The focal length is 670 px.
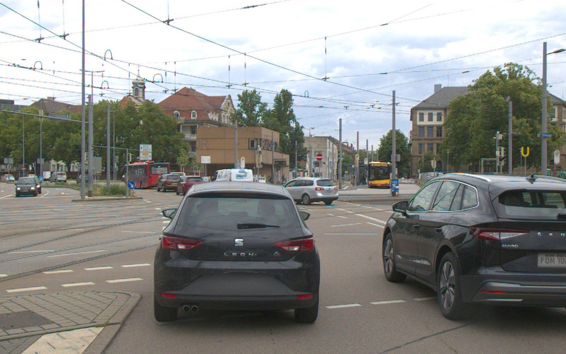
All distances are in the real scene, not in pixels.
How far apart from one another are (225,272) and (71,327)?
169 centimetres

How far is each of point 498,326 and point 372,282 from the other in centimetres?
303

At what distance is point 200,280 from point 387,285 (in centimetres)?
432

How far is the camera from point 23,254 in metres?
13.7

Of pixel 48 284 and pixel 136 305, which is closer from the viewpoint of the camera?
pixel 136 305

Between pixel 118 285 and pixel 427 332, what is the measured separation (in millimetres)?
4585

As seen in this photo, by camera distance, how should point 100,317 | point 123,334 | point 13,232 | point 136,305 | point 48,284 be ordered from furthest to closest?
1. point 13,232
2. point 48,284
3. point 136,305
4. point 100,317
5. point 123,334

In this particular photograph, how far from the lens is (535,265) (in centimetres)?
650

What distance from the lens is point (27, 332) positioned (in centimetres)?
646

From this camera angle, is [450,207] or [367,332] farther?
[450,207]

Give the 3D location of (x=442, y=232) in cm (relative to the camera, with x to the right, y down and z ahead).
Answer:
(193, 63, 807)

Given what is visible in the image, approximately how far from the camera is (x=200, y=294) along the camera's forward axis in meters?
6.28

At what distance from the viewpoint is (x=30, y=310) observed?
7.46 m

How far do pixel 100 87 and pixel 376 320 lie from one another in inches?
1015

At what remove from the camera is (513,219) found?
6561mm

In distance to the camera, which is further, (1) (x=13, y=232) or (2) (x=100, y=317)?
(1) (x=13, y=232)

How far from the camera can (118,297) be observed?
27.0 ft

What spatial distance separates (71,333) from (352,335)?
2.70 meters

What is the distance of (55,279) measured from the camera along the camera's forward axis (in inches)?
405

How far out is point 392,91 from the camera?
51.7 metres

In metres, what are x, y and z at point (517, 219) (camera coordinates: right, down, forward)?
(2.32, 0.40, 6.61)

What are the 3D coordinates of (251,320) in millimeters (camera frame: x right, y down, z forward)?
(-300, 1321, 6516)

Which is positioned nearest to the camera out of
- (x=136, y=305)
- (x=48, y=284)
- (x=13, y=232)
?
(x=136, y=305)
